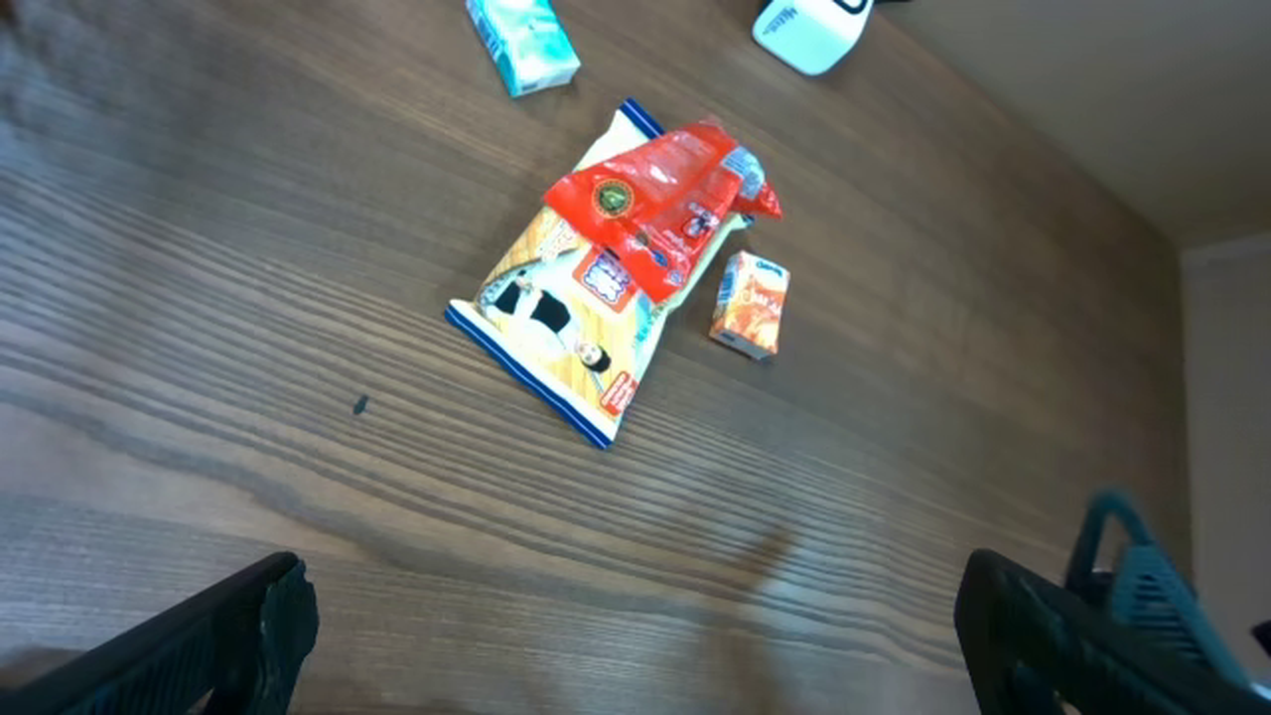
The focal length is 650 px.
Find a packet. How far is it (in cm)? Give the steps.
Location: (563, 318)
Opposite edges: (519, 237), (662, 327)
Size in pixels = sqrt((662 - 519)^2 + (327 - 237)^2) = 169 px
Real size ≈ 11.2 cm
Distance = focal length * real size / size in pixels = 650 * 11.2 / 169 = 43.1 cm
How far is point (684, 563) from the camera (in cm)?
46.9
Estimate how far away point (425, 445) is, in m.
0.40
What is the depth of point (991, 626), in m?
0.09
